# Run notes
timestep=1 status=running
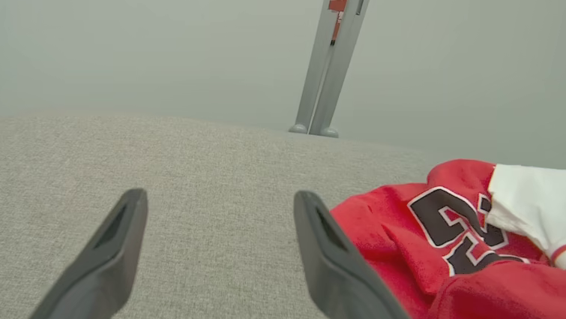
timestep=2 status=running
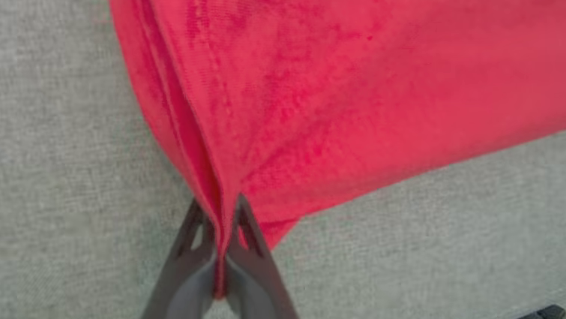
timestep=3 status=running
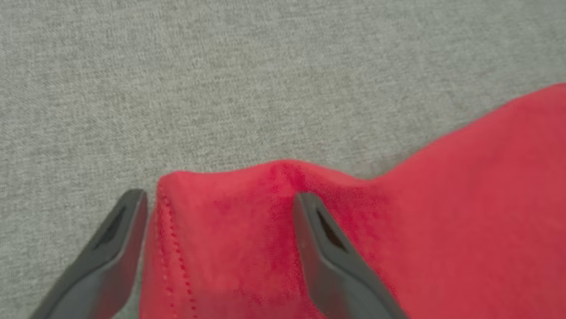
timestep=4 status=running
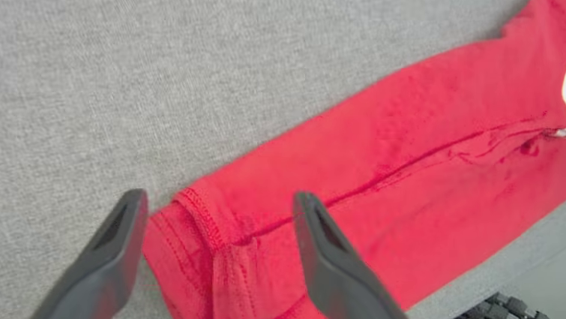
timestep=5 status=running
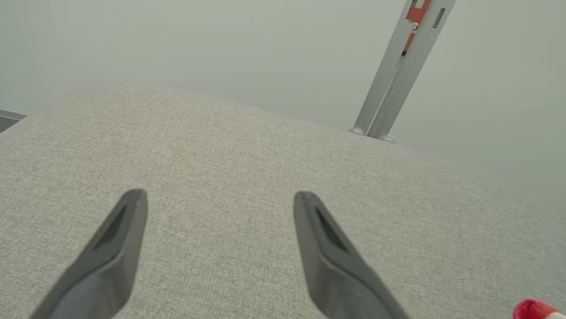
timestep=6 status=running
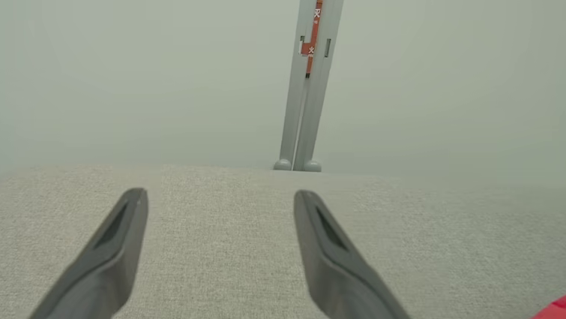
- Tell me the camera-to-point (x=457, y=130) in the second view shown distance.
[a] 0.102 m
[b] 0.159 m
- b
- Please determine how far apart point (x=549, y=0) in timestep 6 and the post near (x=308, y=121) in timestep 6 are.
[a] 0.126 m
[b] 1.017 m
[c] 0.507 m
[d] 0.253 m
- c
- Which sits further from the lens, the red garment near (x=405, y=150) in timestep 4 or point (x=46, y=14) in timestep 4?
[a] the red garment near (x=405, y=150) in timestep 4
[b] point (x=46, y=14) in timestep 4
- a
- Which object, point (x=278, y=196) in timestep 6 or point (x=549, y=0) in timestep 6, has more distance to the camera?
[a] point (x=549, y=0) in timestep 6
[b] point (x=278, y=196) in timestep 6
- a
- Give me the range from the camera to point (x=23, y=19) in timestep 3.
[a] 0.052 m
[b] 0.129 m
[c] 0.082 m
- b
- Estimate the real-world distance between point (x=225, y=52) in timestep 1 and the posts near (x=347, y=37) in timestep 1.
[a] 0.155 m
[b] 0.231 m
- b
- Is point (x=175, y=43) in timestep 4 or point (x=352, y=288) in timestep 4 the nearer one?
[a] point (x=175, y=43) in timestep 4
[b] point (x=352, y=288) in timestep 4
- b
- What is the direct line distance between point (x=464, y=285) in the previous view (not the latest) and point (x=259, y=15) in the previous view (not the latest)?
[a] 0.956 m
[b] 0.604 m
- b
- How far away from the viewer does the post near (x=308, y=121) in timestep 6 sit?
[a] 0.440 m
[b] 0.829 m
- b
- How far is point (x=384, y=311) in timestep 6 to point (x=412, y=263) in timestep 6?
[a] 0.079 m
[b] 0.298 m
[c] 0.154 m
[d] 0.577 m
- b
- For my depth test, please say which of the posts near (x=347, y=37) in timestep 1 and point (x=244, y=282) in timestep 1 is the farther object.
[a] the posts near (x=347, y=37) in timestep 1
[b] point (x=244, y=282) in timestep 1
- a
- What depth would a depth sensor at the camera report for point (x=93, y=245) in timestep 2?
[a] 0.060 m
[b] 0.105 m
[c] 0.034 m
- b
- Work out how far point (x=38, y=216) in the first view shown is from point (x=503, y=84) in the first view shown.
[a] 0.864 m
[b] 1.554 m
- a
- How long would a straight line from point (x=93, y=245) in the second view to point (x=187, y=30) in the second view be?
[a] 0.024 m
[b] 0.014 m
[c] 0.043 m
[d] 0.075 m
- d
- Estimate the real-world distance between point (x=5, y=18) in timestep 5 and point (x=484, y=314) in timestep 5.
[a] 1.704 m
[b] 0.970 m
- b
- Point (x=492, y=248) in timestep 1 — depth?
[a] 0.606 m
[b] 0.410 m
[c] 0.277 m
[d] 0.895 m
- c
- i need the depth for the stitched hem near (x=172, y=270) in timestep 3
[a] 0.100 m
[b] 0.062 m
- a
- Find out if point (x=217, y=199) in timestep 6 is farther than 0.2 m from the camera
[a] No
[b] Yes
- b
